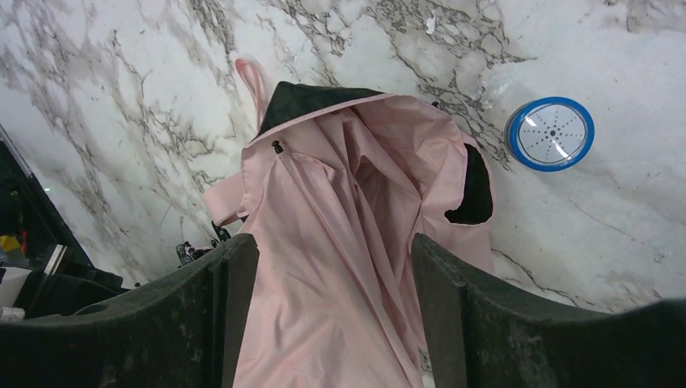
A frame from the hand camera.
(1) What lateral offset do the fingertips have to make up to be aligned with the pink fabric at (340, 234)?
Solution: right 0.3 centimetres
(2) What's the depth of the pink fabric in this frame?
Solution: 15.9 centimetres
